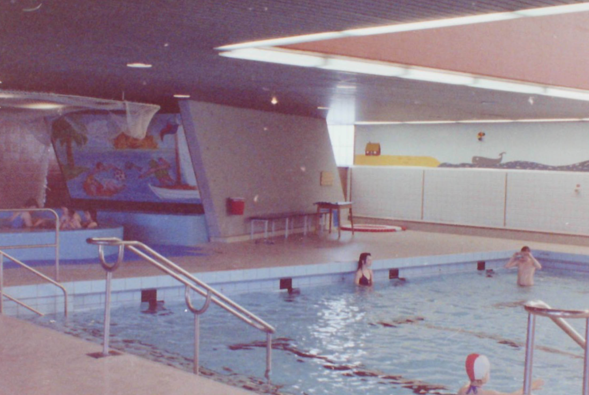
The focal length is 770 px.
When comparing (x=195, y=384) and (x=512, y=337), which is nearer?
(x=195, y=384)

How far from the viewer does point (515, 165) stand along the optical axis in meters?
20.0

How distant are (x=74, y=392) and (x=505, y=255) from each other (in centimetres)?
1237

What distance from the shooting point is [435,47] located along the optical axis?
9.82m

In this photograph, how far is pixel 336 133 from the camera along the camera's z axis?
23.5m

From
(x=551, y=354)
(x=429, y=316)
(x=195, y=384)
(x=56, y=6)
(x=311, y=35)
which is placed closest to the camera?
(x=195, y=384)

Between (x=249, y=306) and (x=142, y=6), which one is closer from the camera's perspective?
(x=142, y=6)

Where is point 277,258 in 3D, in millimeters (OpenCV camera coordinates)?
(-294, 1008, 12662)

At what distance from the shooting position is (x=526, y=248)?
13797 millimetres

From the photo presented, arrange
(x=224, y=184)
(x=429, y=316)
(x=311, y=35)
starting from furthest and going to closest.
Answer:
1. (x=224, y=184)
2. (x=429, y=316)
3. (x=311, y=35)

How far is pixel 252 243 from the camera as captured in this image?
15044 millimetres

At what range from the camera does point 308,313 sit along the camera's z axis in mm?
10269

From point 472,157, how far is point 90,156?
33.2ft

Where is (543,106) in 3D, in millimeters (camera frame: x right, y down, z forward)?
(4685, -1714, 15115)

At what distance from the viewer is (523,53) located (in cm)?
1136

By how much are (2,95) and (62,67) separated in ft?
2.92

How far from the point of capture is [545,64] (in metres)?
11.7

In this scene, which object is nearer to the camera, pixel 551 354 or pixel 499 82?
pixel 551 354

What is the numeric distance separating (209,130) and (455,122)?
833 centimetres

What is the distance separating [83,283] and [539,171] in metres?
13.3

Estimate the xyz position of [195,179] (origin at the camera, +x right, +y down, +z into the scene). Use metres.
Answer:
(-2.02, -0.36, 15.48)

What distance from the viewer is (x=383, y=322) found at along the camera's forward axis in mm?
10027

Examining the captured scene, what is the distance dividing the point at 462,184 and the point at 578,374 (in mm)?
12822
